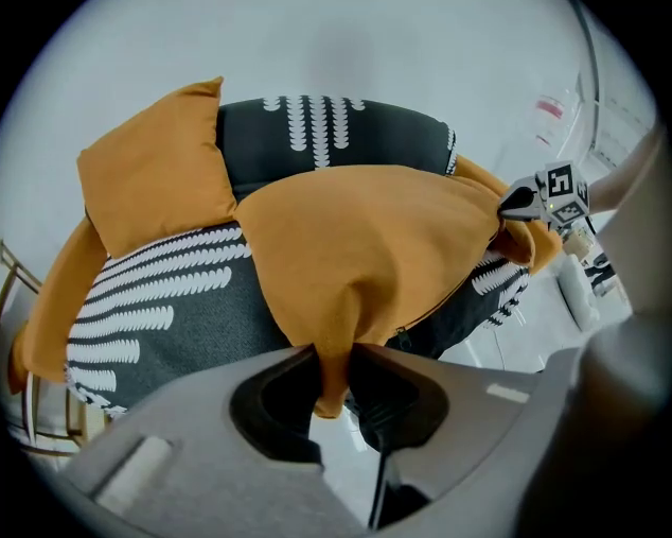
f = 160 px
Operator: Estimate the distance between the camera and the point at (227, 339).
A: 20.0cm B: 9.3cm C: 43.1cm D: 92.7cm
Robot: A: 20.0cm
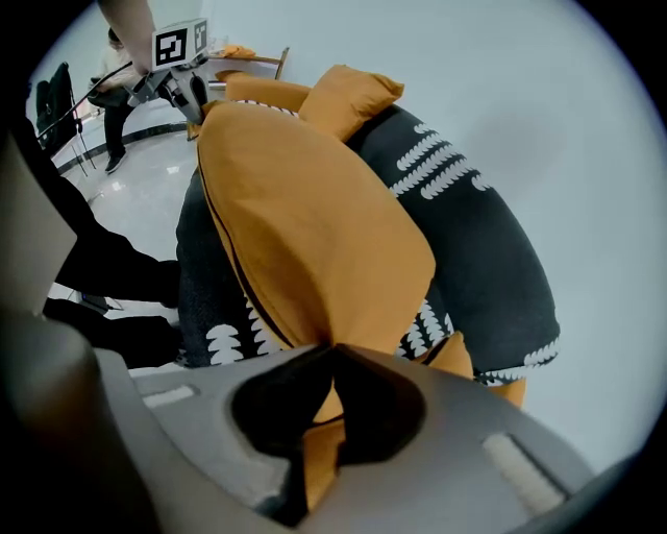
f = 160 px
Operator: Estimate the distance between the camera and the point at (402, 199).
A: 81.0cm B: 43.4cm
Robot: B: 43.4cm
